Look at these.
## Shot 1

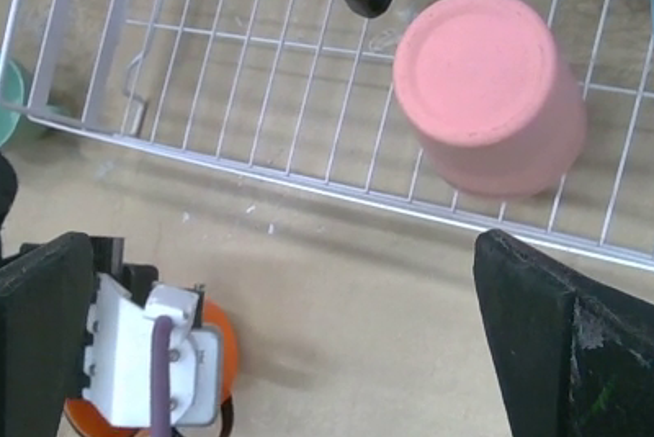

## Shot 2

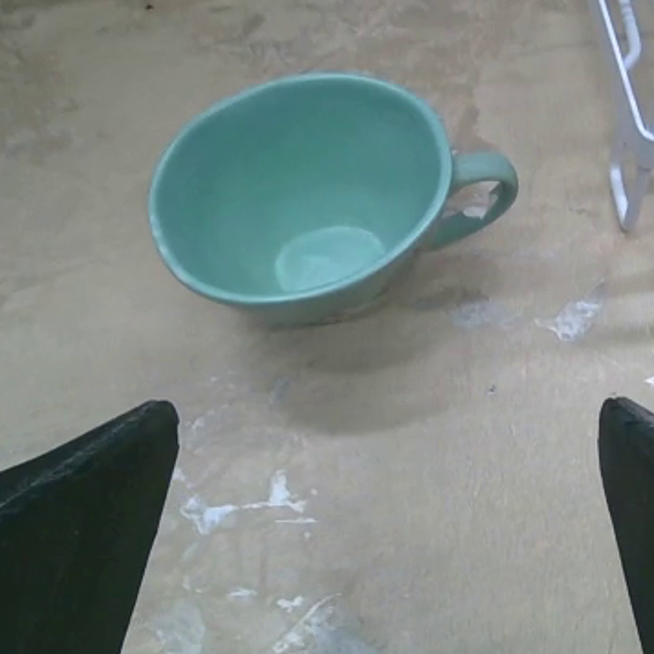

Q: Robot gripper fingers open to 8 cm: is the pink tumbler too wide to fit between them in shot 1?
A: no
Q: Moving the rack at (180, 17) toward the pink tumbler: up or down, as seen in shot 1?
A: down
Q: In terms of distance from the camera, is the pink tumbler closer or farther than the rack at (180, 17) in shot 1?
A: closer
